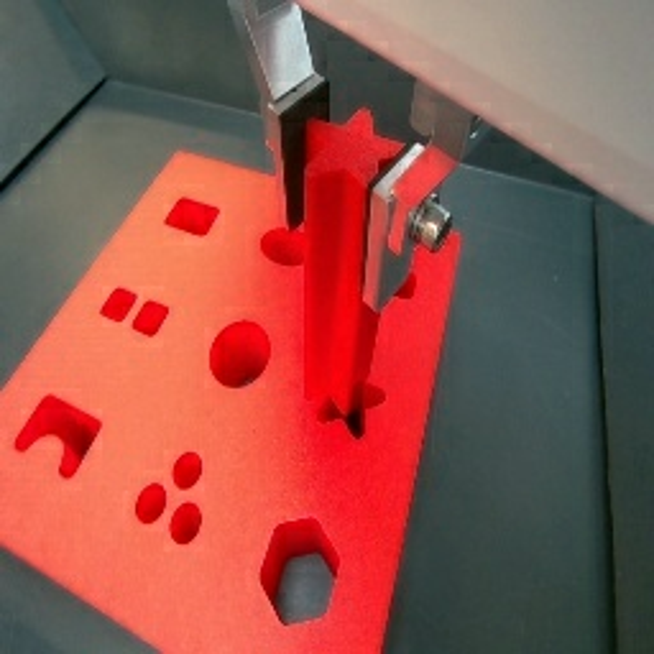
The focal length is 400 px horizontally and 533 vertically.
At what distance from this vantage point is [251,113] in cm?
43.6

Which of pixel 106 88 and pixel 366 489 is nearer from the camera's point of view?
pixel 366 489

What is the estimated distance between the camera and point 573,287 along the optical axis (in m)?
0.31

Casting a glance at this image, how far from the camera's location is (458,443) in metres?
0.25

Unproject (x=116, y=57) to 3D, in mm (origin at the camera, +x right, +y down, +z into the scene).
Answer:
(-237, -235, 459)

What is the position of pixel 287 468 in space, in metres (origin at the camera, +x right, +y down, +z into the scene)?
(-0.016, 0.053, 0.199)

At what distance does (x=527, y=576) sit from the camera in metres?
0.22

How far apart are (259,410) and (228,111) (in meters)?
0.32

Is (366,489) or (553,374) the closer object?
(366,489)

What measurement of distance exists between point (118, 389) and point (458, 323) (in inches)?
9.06

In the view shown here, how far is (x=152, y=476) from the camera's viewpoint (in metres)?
0.20

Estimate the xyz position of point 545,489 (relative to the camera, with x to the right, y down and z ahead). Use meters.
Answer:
(0.136, 0.073, 0.238)

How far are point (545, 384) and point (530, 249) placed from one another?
3.87 inches

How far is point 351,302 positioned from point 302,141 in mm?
45

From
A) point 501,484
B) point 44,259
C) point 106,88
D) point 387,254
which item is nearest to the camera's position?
point 387,254

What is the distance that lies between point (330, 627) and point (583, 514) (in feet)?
0.54

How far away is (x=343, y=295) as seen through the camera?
0.475 feet

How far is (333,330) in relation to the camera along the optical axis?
6.26 inches

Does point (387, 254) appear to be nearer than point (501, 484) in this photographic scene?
Yes

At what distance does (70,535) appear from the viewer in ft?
0.61

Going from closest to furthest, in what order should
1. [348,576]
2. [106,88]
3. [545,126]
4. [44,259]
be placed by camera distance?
[545,126], [348,576], [44,259], [106,88]

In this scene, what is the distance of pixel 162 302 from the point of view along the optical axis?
250 millimetres

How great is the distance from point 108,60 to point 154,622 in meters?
0.48
